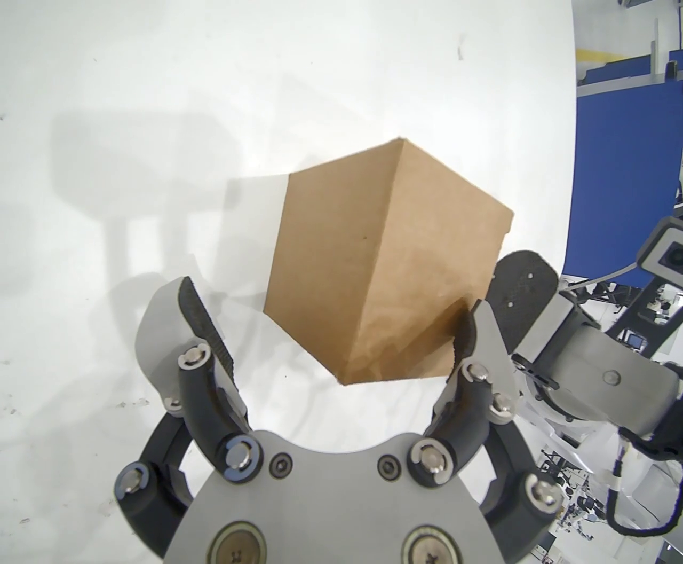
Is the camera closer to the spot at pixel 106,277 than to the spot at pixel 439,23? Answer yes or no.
Yes
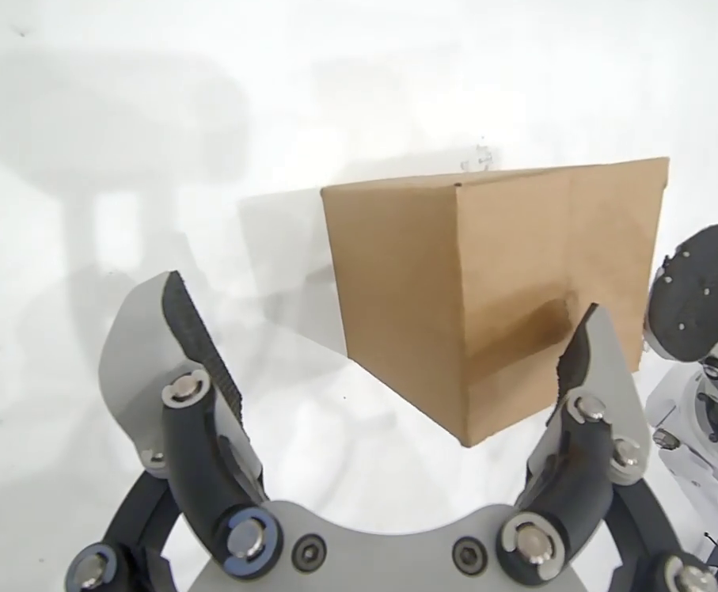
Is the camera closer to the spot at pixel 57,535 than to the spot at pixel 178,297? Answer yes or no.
No
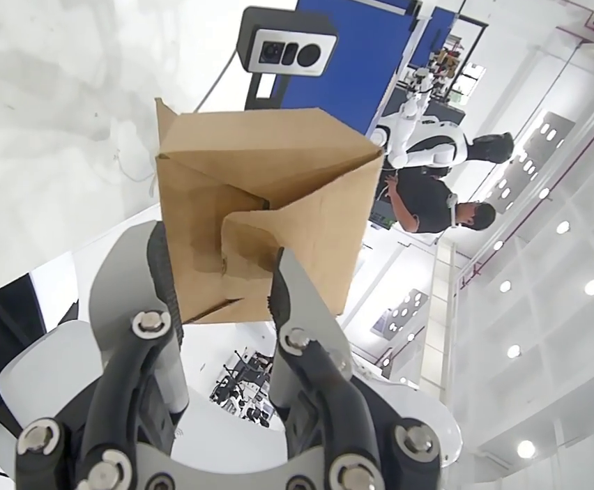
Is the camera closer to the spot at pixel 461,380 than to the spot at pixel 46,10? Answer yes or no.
No
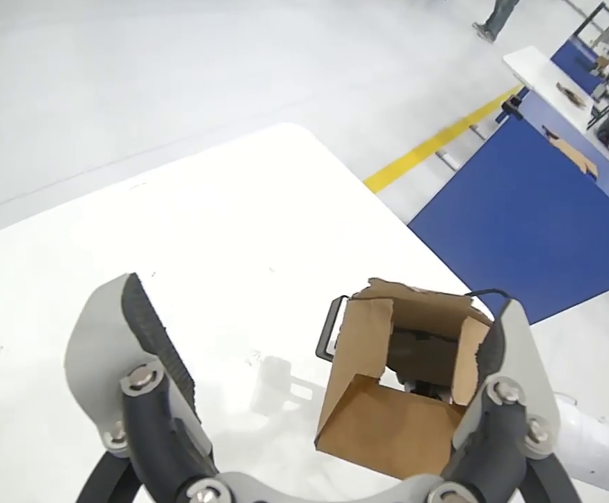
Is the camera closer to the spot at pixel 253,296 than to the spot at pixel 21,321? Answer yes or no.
No
